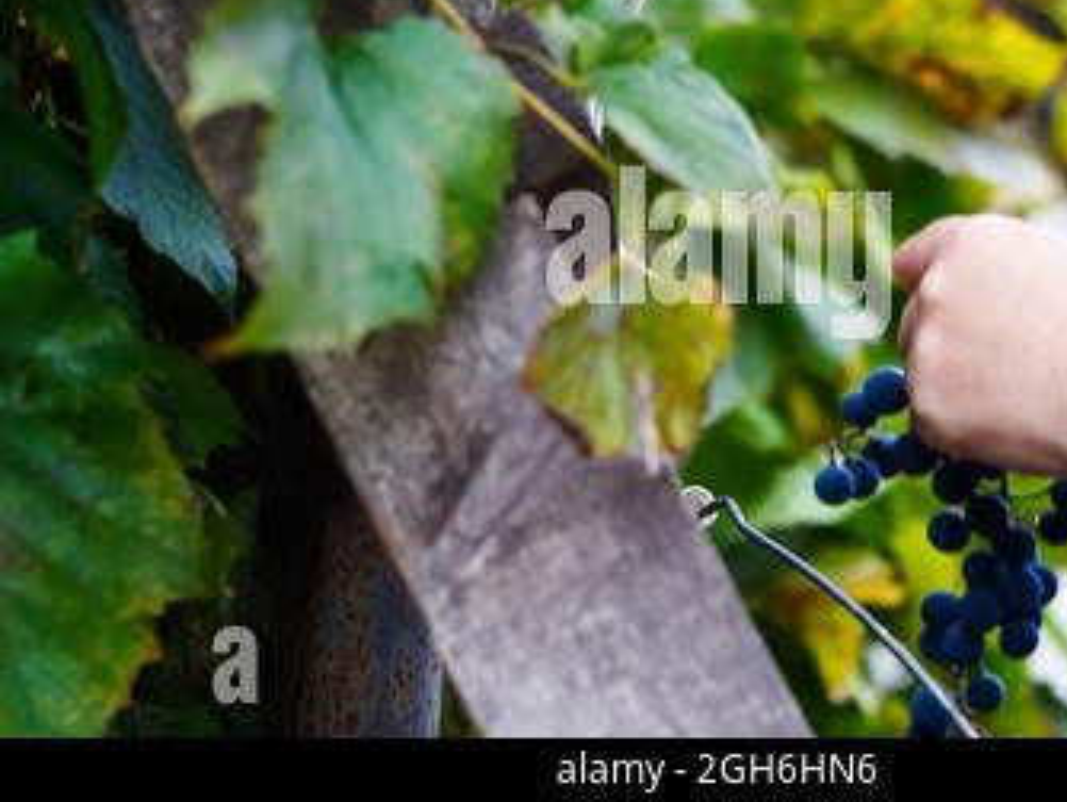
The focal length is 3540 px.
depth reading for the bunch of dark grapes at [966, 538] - 1.42 metres.
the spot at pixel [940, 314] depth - 1.31 metres.
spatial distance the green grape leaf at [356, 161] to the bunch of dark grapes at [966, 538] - 0.43 metres.
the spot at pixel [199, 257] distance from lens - 1.29 metres.
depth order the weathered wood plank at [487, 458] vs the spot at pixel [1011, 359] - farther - The spot at pixel [1011, 359].
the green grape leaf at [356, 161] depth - 1.07 metres.
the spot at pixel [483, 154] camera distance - 1.09 metres.
